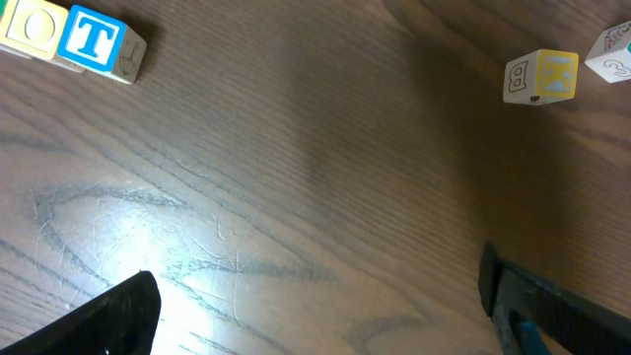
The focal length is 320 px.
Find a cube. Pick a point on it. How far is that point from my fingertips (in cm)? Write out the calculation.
Where the fingertips would meet: at (311, 293), depth ~ 9.5 cm
Cube: at (607, 60), depth ~ 22.9 cm
Forward = object depth - fingertip depth = 22.9 - 9.5 = 13.4 cm
Right of the fingertips ~ 21.4 cm
Down from the fingertips ~ -11.8 cm
Total distance = sqrt(forward**2 + right**2 + down**2) = sqrt(13.4**2 + 21.4**2 + (-11.8)**2) = 27.9 cm
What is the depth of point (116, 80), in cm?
20.6
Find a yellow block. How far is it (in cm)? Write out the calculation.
Location: (557, 68)
Edges: (555, 97), (559, 52)
Apparent span = sqrt((559 - 555)**2 + (97 - 52)**2) = 45 px
Real span ~ 2.9 cm
Depth = focal length * real span / apparent span = 320 * 2.9 / 45 = 20.6 cm
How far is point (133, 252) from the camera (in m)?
0.214
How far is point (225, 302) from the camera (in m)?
0.223
